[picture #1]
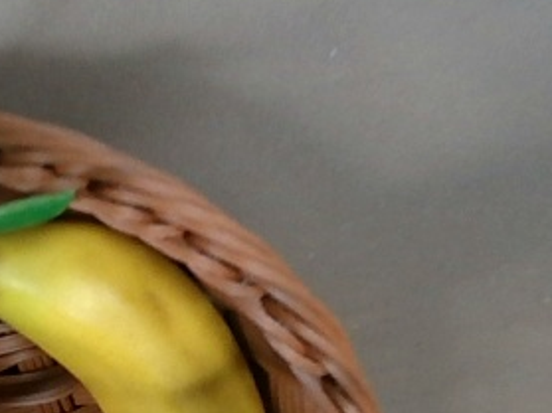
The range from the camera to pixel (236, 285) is 181mm.
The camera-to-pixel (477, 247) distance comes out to 261mm.
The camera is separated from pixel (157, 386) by 196mm.
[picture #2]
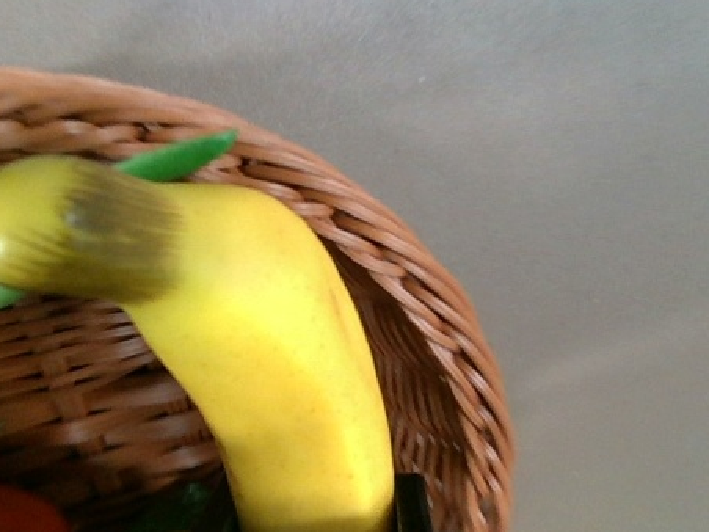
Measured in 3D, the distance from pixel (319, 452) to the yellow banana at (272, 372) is 21mm.
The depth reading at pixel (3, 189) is 78mm.
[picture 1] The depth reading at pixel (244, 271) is 181mm.
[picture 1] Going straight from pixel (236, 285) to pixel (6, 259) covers 54mm.
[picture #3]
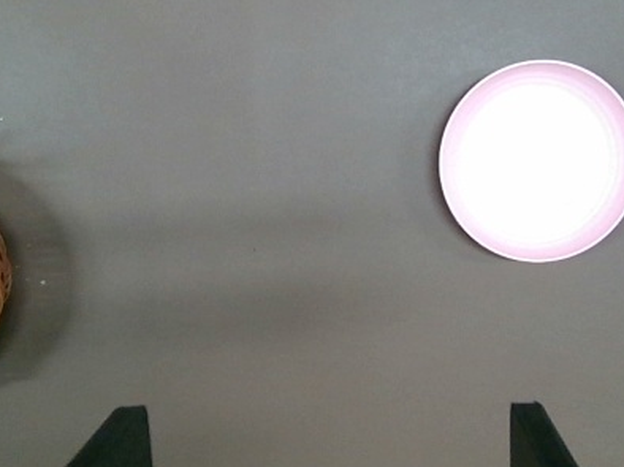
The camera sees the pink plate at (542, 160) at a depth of 580mm.
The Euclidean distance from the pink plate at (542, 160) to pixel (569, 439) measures 298mm.
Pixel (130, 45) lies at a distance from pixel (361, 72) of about 230mm.
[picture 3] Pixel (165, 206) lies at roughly 638mm from the camera.
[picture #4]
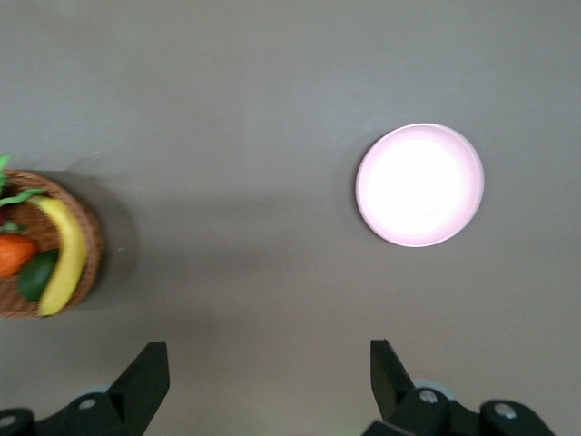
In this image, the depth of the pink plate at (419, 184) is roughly 567mm.
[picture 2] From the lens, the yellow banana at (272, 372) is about 105mm away.
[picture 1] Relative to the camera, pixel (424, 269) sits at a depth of 261mm.
